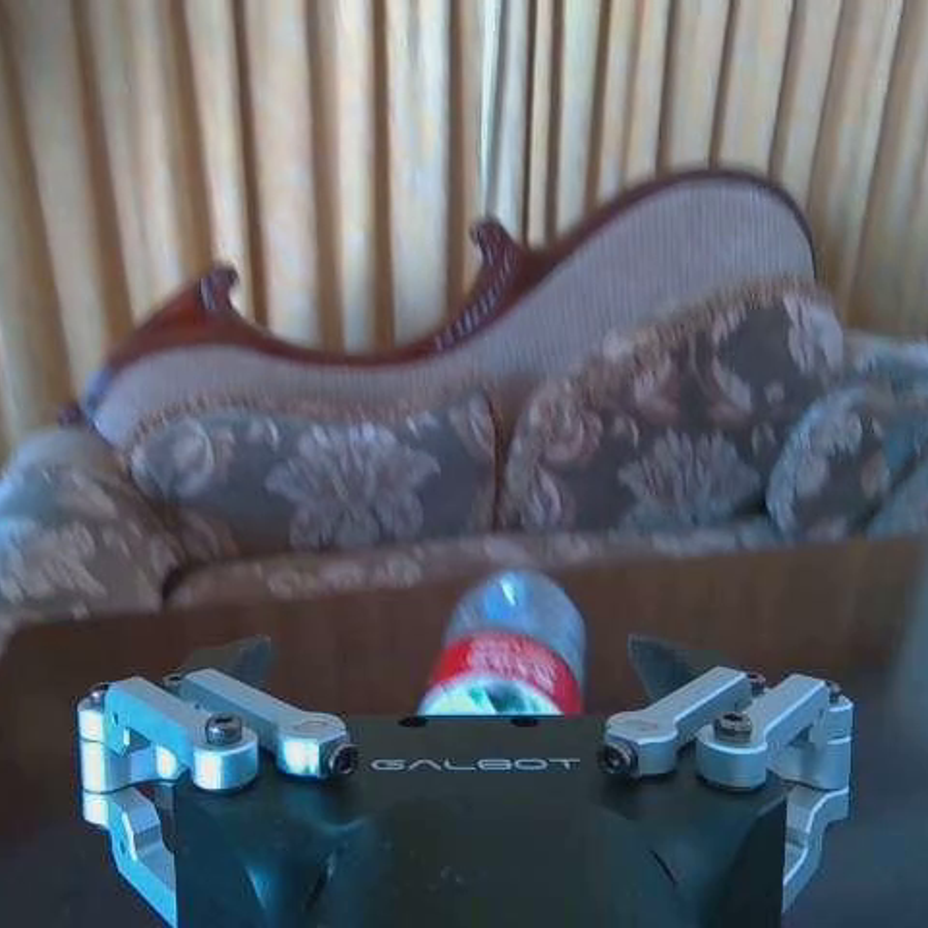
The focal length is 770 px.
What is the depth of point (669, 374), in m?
1.48
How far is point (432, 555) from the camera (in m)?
1.39
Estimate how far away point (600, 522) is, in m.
1.46
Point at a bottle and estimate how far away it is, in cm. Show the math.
Pixel: (515, 638)
Opposite edges: (445, 642), (584, 642)
Apparent size = 584 − 445 = 139 px
Real size ≈ 6.5 cm
Distance = focal length × real size / apparent size = 770 × 6.5 / 139 = 36.0 cm
